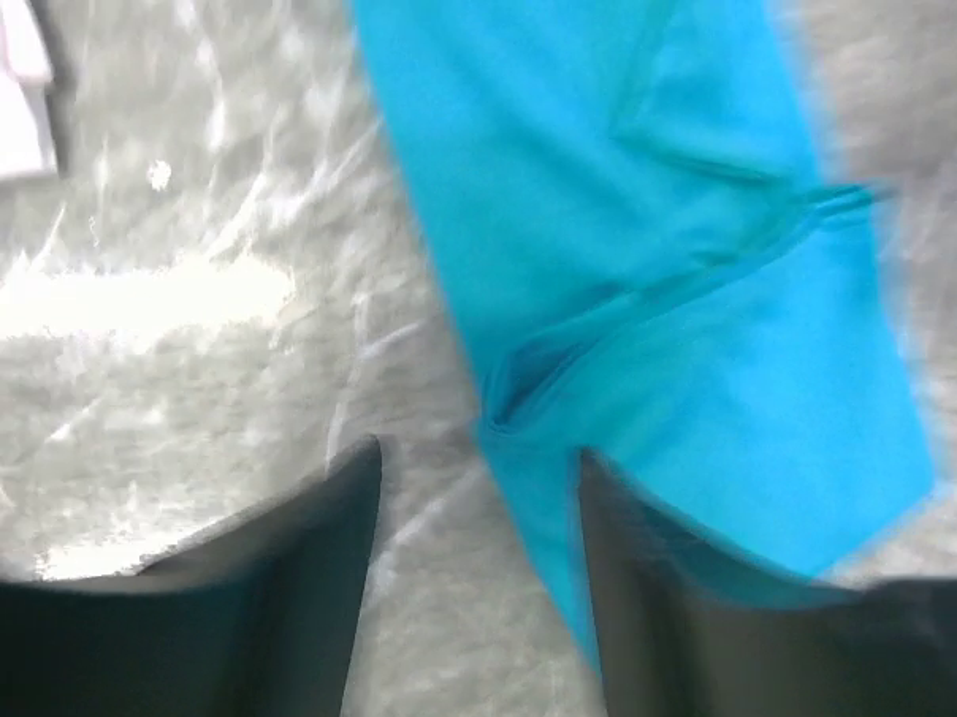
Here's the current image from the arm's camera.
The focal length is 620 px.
- Is the part of the cloth at (26, 70) lost if only the right half of the frame is kept?
- Yes
- Say the fabric at (653, 254) is blown rightward. Does it drift toward the edge or the middle of the image?
- The edge
